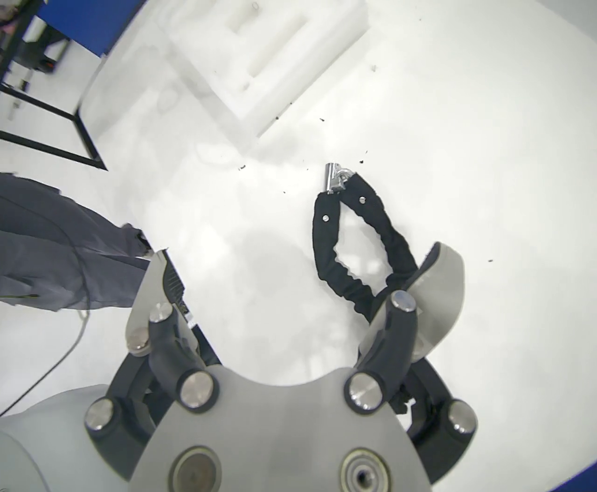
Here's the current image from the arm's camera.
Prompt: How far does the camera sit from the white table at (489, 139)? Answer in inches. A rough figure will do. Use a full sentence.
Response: The white table at (489, 139) lies at roughly 9 inches from the camera.

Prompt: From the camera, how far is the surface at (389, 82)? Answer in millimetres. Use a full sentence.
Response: From where the picture was taken, the surface at (389, 82) is about 261 millimetres away.

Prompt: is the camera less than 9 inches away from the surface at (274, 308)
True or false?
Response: False.

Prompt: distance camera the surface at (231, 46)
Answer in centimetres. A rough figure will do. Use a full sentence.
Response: In this image, the depth of the surface at (231, 46) is roughly 30 centimetres.

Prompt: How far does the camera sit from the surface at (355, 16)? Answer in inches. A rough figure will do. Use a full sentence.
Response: The camera is separated from the surface at (355, 16) by 10 inches.

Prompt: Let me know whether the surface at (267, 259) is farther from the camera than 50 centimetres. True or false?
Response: False.

